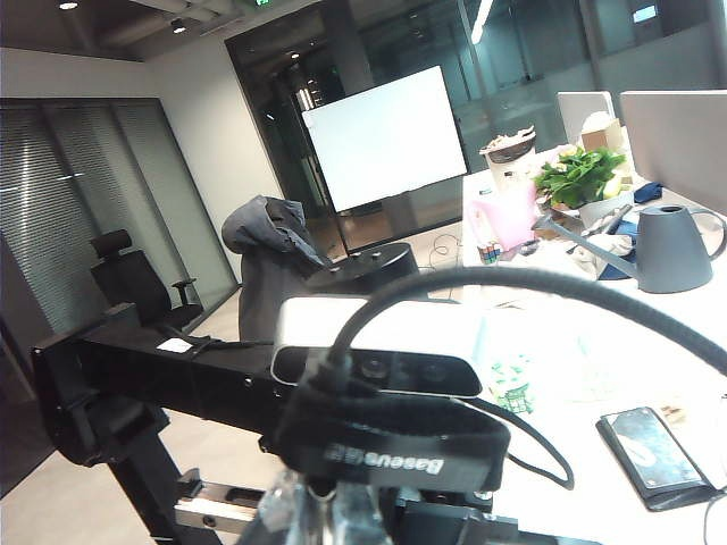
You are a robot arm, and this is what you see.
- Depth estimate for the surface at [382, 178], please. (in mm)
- 4469 millimeters
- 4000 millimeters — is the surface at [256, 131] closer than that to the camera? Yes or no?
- no
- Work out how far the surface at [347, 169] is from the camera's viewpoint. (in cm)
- 449.4 centimeters
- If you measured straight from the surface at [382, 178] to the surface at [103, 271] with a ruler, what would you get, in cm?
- 233.2 centimeters
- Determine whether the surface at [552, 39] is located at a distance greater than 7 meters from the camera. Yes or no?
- no
